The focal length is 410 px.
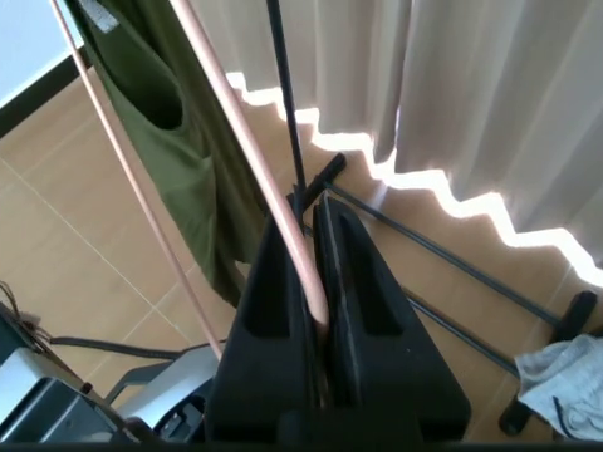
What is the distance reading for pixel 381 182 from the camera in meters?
1.250

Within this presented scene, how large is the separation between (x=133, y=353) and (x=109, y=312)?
15.6 cm

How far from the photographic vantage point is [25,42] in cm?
149.4

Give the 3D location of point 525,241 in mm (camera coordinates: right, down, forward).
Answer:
(598, 42, 1125)

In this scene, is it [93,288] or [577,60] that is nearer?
[577,60]

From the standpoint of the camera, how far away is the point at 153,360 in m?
1.091

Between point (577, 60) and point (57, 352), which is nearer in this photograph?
point (577, 60)

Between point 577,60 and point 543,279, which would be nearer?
point 577,60

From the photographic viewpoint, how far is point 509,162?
1.013m

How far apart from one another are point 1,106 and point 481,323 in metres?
1.815

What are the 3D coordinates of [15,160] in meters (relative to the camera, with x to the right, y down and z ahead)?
(-1.057, -0.244, 1.457)

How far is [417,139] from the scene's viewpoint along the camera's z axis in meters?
1.106

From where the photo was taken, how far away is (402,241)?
3.847 ft

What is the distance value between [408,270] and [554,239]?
38.0cm

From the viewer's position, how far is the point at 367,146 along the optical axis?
48.88 inches

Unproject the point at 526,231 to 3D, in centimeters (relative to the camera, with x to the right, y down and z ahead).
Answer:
(59.3, 1.5, 111.1)

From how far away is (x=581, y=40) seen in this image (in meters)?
0.678

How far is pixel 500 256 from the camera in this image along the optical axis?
1.120 m

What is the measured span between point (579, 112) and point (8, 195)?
1.679 meters

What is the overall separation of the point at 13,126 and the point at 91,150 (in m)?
0.421

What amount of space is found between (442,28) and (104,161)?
3.735ft
